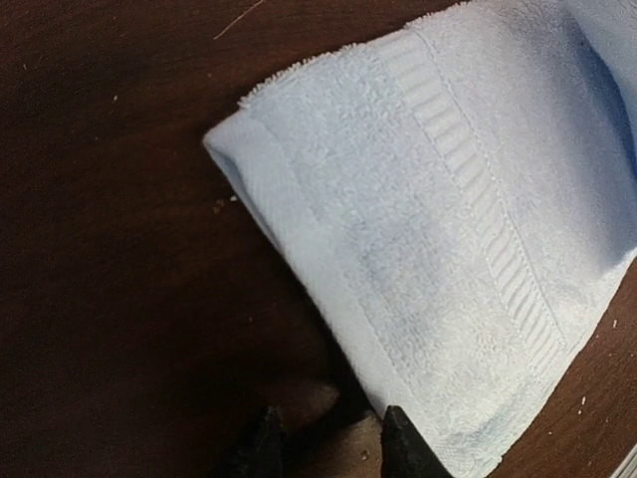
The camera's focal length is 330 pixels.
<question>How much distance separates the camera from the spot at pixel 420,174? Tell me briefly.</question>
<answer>The spot at pixel 420,174 sits 10.1 cm from the camera.</answer>
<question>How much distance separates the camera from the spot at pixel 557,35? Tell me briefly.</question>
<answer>The spot at pixel 557,35 sits 13.5 cm from the camera.</answer>
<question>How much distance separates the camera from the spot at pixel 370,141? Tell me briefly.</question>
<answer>The spot at pixel 370,141 sits 9.7 cm from the camera.</answer>
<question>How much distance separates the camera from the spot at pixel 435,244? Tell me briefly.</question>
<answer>The spot at pixel 435,244 sits 10.1 cm from the camera.</answer>
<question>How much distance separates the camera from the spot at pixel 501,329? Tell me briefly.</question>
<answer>The spot at pixel 501,329 sits 11.1 cm from the camera.</answer>
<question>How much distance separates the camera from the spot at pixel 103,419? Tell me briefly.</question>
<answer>The spot at pixel 103,419 sits 8.0 cm from the camera.</answer>
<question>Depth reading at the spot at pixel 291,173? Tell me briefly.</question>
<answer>The spot at pixel 291,173 is at a depth of 8.7 cm.</answer>
